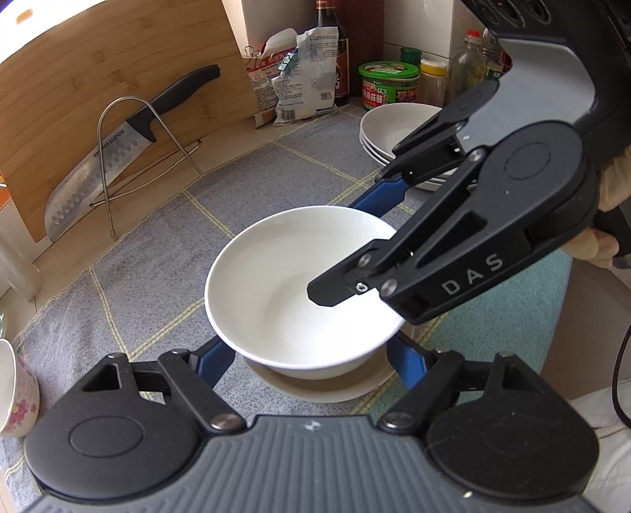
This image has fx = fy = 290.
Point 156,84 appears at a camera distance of 27.1 cm.
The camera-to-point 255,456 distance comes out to 4.7 cm.
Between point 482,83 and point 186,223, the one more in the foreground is point 482,83.
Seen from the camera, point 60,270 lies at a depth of 28.5 cm.
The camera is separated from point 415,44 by 41.7 cm.
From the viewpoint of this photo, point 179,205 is 32.7 cm away.
